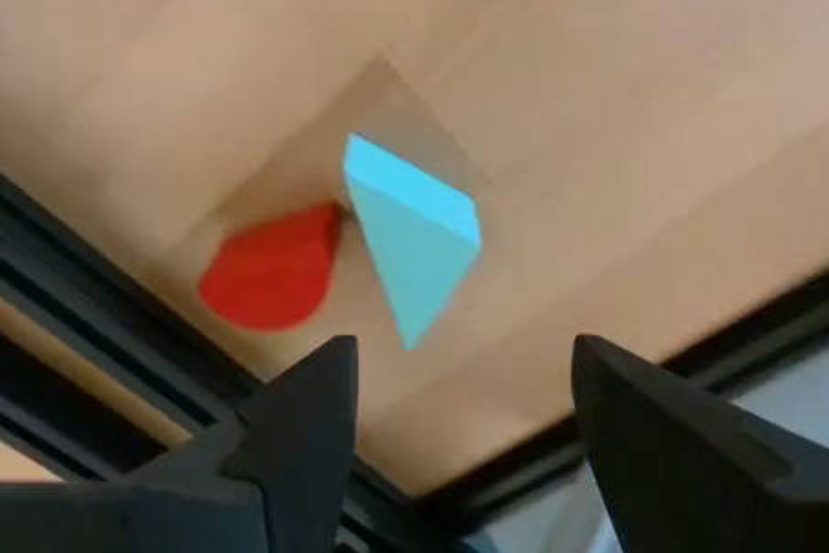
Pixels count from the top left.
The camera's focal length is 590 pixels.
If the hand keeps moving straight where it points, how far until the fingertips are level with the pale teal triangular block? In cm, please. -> Approx. 5.5 centimetres
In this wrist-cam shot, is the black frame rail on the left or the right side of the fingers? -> Left
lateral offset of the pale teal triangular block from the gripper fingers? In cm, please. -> 0.8 centimetres left
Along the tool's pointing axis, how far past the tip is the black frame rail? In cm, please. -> Approx. 6.2 centimetres
